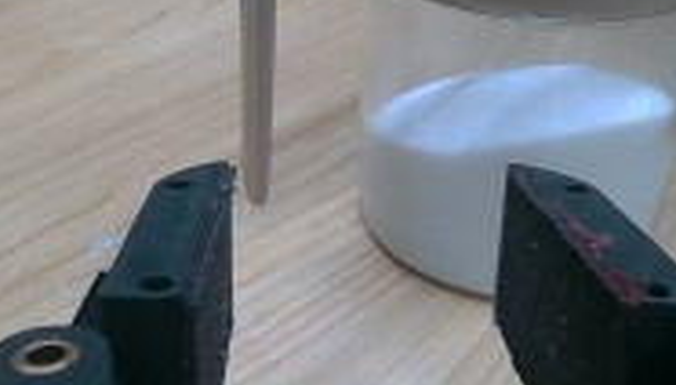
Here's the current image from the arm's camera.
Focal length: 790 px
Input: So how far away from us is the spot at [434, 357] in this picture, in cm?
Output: About 18.2cm
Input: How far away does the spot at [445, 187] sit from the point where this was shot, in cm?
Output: About 18.2cm
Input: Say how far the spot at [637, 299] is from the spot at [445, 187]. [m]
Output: About 0.110m
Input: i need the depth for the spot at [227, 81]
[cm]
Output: About 28.1cm
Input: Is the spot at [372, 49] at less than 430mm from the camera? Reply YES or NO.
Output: YES
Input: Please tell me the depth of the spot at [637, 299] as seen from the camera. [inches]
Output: About 2.9in
